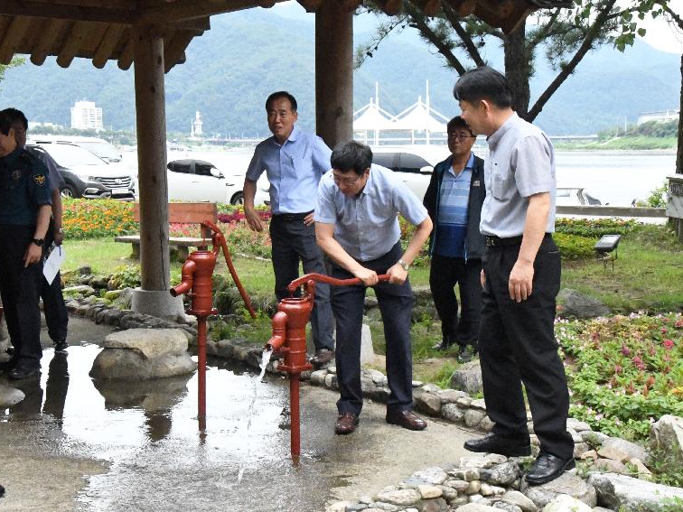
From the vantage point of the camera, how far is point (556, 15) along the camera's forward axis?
12.2m

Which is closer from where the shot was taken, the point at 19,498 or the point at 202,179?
the point at 19,498

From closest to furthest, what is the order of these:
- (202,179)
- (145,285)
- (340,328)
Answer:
(340,328), (145,285), (202,179)

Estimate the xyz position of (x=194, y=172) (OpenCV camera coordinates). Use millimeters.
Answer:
(-3783, -2141, 24034)

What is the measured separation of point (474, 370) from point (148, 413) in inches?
84.9

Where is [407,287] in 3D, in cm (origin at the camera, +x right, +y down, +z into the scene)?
(39, 19, 549)

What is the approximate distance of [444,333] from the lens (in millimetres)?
7452

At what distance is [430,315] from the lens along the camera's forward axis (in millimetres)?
8858

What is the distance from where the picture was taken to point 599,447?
5050mm

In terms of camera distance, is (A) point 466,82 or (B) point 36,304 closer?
(A) point 466,82

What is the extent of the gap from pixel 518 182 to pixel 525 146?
0.17 meters

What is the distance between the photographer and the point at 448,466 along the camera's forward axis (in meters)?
4.73

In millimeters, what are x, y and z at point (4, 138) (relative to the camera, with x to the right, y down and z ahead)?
(-2408, -838, 6646)

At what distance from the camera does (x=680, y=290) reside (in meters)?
9.76

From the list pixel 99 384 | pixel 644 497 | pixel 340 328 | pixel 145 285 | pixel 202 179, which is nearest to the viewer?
pixel 644 497

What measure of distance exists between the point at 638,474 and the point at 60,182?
16.1ft

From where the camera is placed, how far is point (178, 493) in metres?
4.46

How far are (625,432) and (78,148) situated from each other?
2306 centimetres

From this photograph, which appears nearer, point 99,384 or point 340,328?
point 340,328

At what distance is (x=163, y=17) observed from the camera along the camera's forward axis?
8.58 metres

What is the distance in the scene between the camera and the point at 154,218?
8.97 meters

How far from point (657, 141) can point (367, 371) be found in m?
74.8

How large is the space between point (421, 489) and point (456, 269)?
9.92 ft
